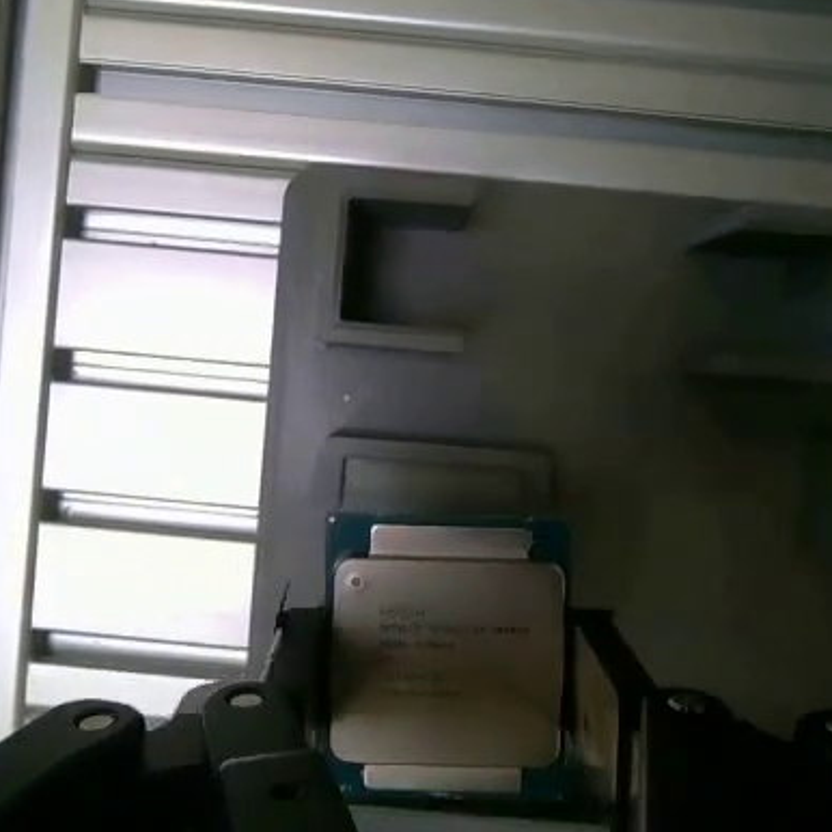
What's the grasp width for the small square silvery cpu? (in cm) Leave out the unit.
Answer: 4.2
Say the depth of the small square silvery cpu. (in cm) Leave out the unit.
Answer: 15.4
